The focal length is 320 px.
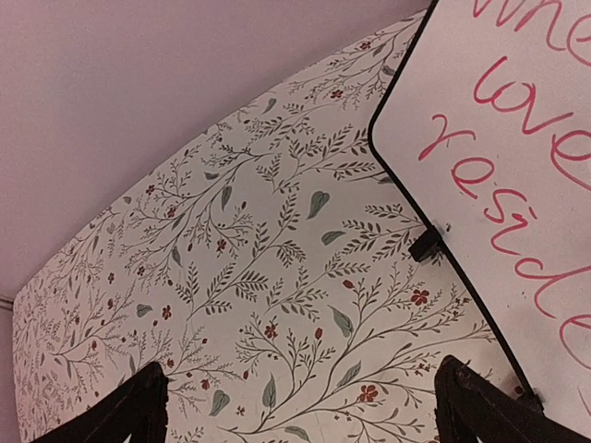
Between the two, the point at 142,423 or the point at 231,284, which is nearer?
the point at 142,423

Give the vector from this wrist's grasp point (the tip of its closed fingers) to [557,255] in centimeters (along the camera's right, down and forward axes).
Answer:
(15.5, -3.1, 5.1)

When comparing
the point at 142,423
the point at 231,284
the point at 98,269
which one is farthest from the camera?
the point at 98,269

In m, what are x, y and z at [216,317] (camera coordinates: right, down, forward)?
(-0.084, 0.101, 0.311)

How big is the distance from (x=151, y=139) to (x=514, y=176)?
44.7cm

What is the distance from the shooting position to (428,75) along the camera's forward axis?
0.699ft

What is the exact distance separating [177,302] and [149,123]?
25.0 cm

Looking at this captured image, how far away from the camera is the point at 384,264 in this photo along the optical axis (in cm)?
26.3

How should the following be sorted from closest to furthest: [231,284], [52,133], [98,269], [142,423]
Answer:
[142,423] → [231,284] → [52,133] → [98,269]

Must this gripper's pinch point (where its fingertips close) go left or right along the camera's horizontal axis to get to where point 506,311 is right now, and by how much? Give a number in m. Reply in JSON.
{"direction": "right", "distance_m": 0.142}

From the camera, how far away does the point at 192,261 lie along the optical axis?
1.152 ft

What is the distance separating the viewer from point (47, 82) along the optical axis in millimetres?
283

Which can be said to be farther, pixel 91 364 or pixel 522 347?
pixel 91 364

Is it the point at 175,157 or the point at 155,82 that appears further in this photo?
the point at 175,157

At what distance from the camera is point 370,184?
29.6 centimetres

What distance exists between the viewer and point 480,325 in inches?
8.30

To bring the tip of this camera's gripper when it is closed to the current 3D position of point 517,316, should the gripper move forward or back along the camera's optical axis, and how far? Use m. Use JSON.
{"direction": "forward", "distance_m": 0.076}

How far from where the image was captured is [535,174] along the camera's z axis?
0.503 feet

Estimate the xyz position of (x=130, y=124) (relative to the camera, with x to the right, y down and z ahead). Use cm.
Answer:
(-23.4, -13.5, 38.7)

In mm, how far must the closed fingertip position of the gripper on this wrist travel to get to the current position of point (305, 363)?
180

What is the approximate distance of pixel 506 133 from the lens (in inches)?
6.56

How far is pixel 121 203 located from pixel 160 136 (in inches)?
5.31

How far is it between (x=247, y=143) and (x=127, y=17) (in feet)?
0.716

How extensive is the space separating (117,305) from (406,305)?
0.373 meters

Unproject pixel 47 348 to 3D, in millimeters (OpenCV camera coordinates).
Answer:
(-479, 245, 437)

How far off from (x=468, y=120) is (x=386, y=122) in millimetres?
84

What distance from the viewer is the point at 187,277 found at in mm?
346
